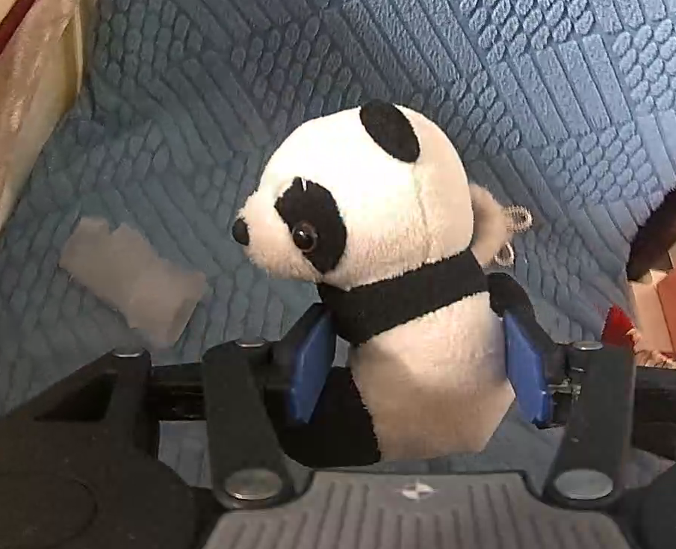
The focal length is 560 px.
toy panda (x, y) - column 392, row 273
